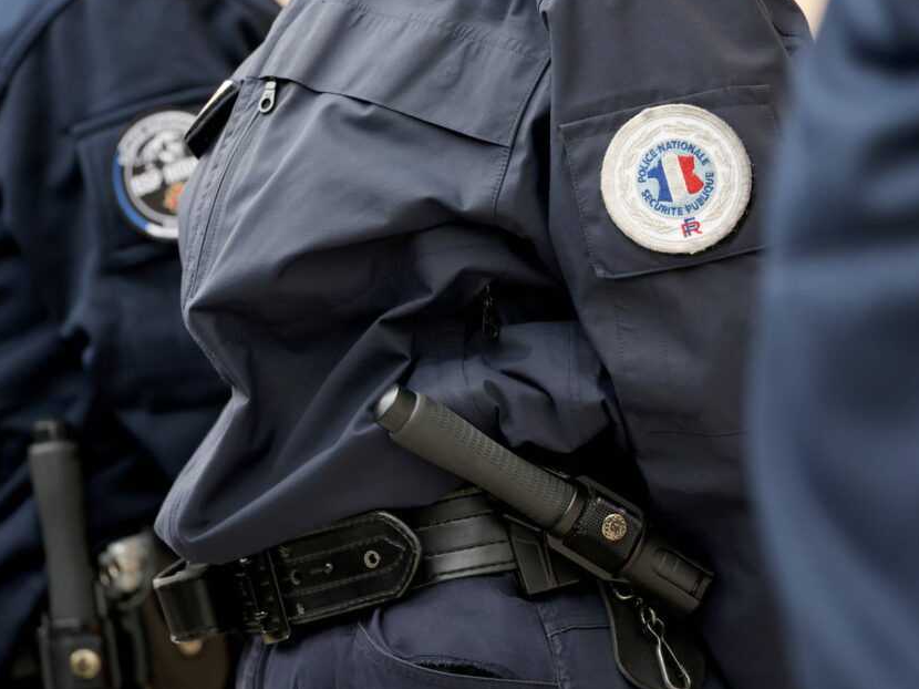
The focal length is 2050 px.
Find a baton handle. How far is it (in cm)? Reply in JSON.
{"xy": [477, 456], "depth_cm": 116.8}
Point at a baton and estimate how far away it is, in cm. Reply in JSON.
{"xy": [551, 503], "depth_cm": 117.3}
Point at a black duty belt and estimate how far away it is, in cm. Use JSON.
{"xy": [412, 565], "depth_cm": 120.0}
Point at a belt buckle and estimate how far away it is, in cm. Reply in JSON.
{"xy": [264, 597], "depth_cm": 126.8}
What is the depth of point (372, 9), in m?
1.235
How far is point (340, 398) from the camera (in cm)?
122.9
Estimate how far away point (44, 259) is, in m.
1.536
